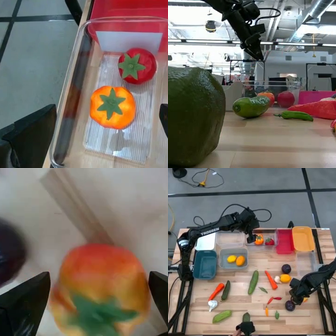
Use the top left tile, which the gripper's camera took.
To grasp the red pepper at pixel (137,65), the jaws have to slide right.
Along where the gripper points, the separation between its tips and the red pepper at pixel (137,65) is 0.149 meters.
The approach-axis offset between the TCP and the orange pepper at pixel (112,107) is 0.120 meters.
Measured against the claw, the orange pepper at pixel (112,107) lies right.
